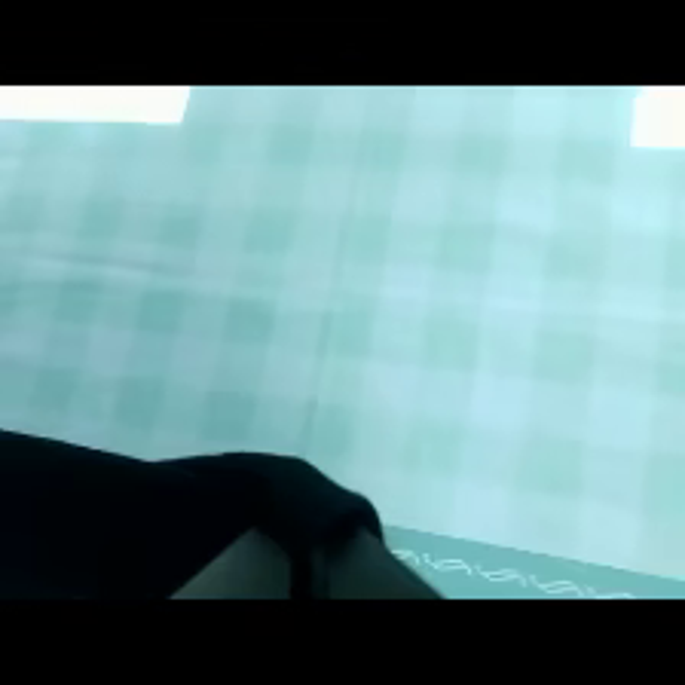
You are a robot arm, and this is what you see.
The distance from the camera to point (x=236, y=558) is 5.9in.
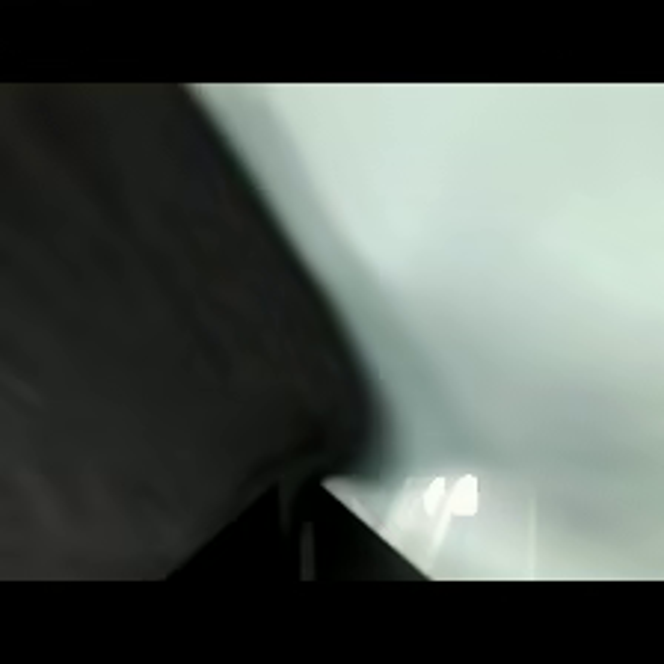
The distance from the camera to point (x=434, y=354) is 5.6in.
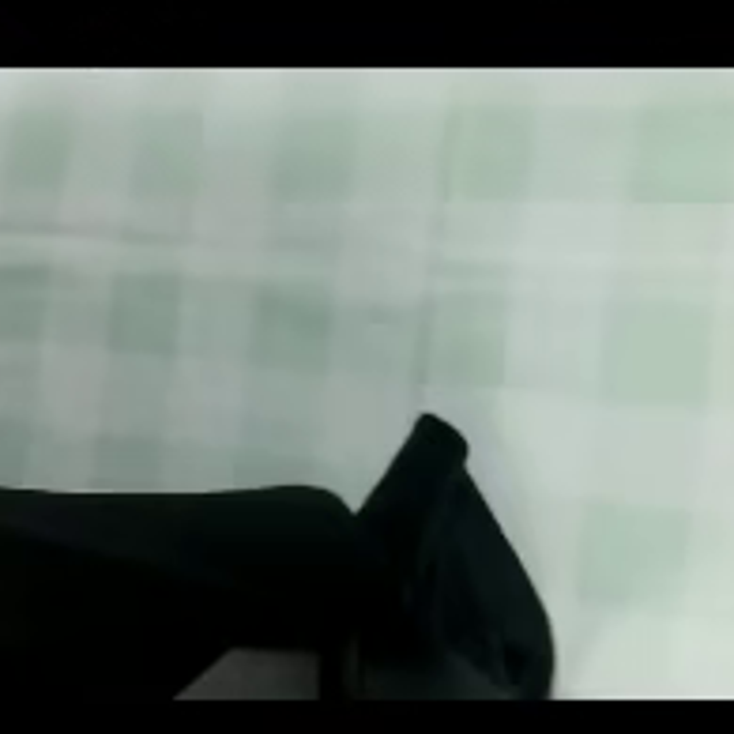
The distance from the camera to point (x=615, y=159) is 14.7in.
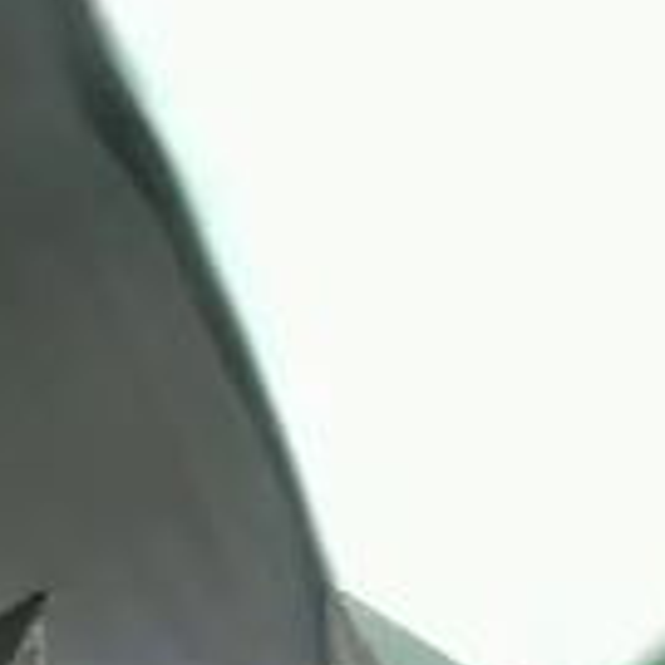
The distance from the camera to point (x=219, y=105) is 9.0in.
